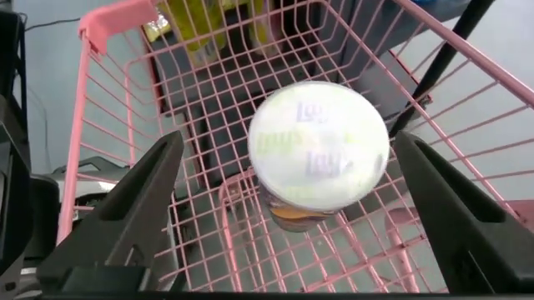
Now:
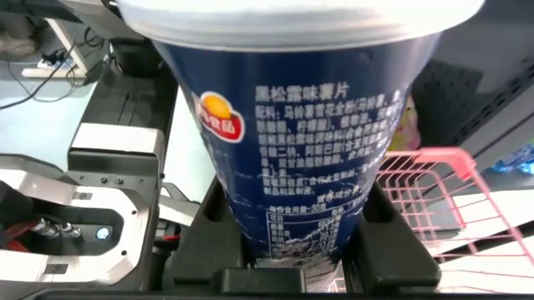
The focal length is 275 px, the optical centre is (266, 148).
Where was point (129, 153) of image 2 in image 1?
out of view
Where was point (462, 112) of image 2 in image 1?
out of view
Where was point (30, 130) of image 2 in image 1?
out of view
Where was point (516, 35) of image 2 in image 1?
out of view
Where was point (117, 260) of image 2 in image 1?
out of view
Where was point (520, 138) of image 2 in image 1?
out of view
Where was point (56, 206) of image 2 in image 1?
out of view
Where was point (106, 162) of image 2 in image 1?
out of view
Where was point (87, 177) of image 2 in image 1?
out of view
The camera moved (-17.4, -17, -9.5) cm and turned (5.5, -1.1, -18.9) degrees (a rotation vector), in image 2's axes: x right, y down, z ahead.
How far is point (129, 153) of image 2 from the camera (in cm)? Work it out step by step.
Match in image 1: out of view, so can't triangulate
Depth ≈ 44.9 cm
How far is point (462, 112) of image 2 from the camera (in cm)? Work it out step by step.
Match in image 1: out of view, so can't triangulate
Depth ≈ 42.6 cm
